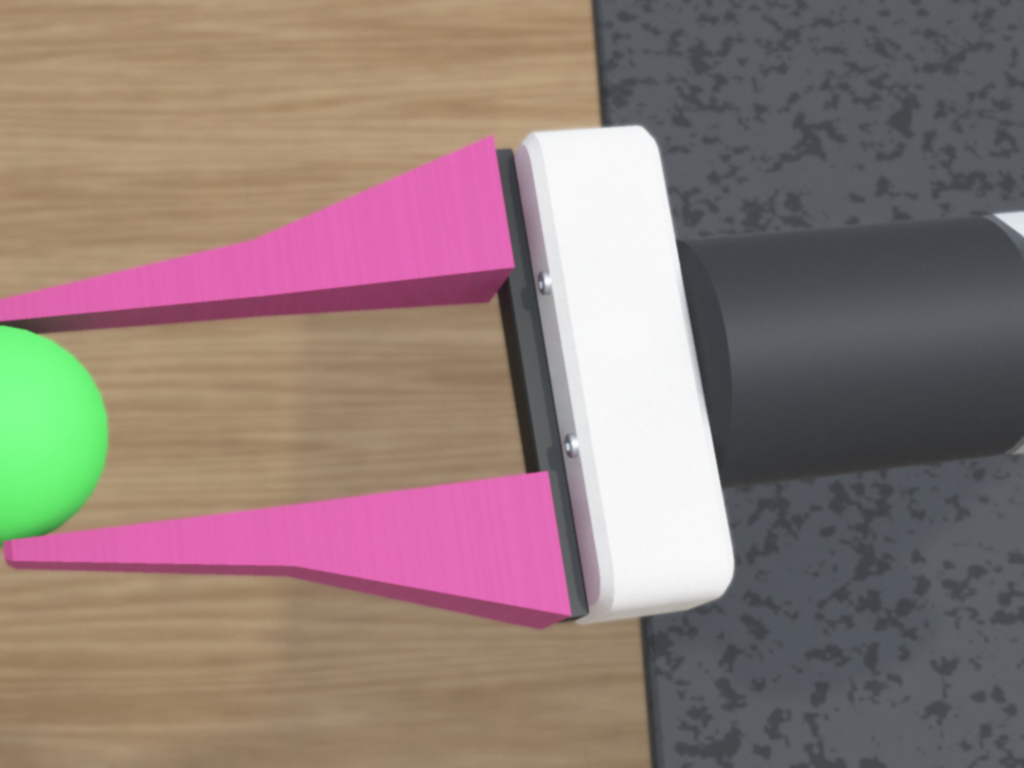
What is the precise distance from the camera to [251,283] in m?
0.341

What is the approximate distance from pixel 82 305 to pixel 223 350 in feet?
3.757

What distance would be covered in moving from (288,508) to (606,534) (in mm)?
62

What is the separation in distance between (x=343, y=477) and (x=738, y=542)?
0.790 m

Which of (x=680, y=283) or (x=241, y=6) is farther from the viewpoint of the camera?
(x=241, y=6)

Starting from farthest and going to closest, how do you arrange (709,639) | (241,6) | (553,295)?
(241,6), (709,639), (553,295)

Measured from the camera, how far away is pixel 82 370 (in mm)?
329

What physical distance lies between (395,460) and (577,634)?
0.710ft

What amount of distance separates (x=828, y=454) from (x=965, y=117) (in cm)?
45.0

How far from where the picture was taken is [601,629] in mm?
1305

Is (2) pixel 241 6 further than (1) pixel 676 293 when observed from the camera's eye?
Yes

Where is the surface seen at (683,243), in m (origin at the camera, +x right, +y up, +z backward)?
(0.036, 0.029, -0.357)

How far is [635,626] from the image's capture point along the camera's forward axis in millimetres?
1306

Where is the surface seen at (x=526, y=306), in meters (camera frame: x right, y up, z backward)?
(0.003, 0.016, -0.355)

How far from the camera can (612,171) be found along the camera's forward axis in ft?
1.155

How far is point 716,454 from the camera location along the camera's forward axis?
34.8cm

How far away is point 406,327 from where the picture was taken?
1.482m

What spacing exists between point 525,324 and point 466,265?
0.71 inches

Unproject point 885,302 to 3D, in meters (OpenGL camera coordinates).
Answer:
(0.076, 0.017, -0.349)

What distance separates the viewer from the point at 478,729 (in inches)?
49.43

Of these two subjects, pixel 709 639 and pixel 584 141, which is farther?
pixel 709 639

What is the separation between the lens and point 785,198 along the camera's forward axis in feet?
2.406

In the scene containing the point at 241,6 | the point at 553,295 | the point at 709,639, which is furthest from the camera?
the point at 241,6
